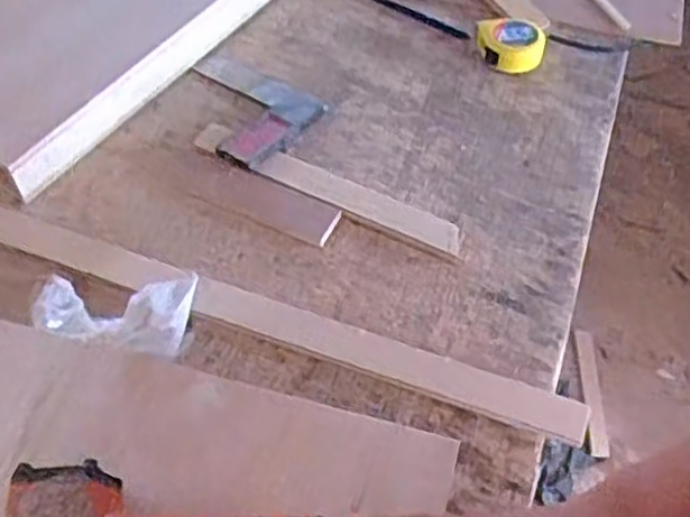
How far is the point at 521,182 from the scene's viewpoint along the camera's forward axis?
2.522 ft

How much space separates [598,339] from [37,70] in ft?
3.66

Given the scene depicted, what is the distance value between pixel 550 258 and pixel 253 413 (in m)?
0.31

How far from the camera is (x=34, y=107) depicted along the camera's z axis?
130.5 cm

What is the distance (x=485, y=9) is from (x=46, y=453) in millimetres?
649

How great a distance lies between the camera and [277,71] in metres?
0.85

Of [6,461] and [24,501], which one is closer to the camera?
[24,501]

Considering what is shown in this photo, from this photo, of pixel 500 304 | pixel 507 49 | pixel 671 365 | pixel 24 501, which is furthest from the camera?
pixel 671 365

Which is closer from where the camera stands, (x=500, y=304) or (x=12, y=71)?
(x=500, y=304)

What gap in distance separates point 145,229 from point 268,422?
0.26 meters

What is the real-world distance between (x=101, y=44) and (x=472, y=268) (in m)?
0.81

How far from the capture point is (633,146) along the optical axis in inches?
75.97

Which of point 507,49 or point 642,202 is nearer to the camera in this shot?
point 507,49

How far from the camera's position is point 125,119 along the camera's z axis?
0.80 metres

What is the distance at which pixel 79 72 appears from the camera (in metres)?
1.28

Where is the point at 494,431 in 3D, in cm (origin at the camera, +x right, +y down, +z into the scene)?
(11.6, 13.4, 61.5)

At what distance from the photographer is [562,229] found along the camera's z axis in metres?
0.74

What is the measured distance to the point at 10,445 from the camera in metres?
0.56

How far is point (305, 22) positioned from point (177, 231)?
0.31 metres

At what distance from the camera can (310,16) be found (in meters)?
0.90

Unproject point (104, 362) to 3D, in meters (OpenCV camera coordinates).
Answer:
(-0.180, 0.078, 0.595)

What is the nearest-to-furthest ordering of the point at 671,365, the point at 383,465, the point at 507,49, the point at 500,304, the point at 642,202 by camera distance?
the point at 383,465, the point at 500,304, the point at 507,49, the point at 671,365, the point at 642,202

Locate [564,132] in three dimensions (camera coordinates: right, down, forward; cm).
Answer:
(22.0, -12.6, 80.1)
